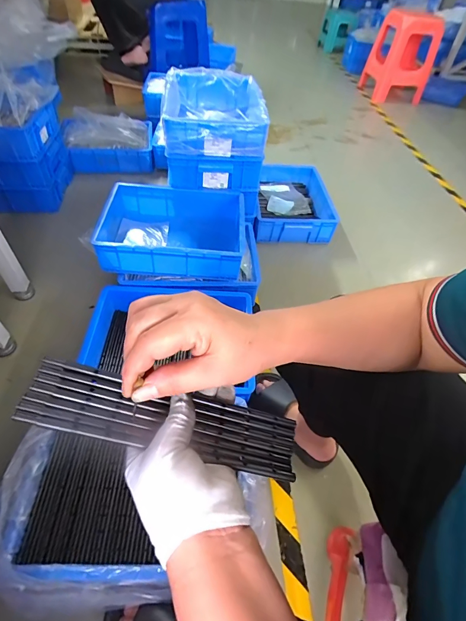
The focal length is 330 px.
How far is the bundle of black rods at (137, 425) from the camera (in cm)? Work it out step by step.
Opposite edges: (28, 388), (291, 449)
True size ≈ 22.4 cm
Apparent size = √((291 − 28)² + (449 − 388)²) = 270 px
Depth = focal length × true size ÷ apparent size = 330 × 22.4 ÷ 270 = 27.4 cm
